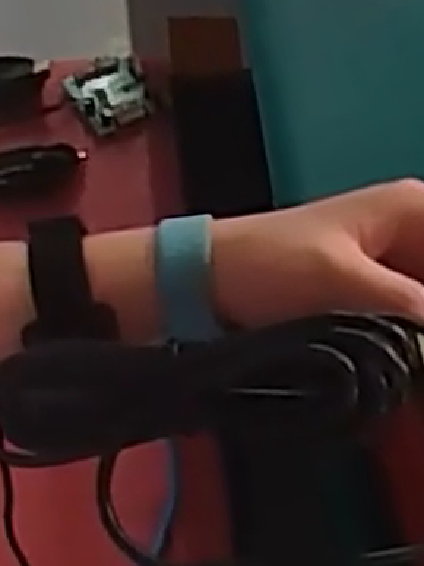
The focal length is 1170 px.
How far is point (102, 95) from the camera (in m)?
0.820
